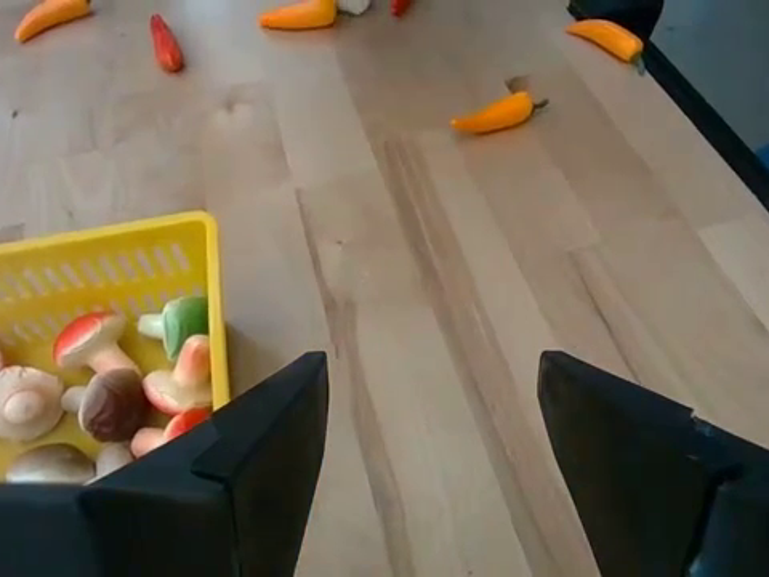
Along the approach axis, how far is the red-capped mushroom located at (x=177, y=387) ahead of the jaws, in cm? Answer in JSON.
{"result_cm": 7.4}

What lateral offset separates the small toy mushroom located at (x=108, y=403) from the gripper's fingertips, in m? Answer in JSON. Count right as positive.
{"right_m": -0.113}

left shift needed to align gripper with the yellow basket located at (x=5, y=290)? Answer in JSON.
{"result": true}

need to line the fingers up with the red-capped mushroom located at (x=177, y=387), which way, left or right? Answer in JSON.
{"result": "left"}

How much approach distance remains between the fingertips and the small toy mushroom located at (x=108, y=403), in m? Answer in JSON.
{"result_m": 0.067}

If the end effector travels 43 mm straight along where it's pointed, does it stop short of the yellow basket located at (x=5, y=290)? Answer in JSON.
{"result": true}

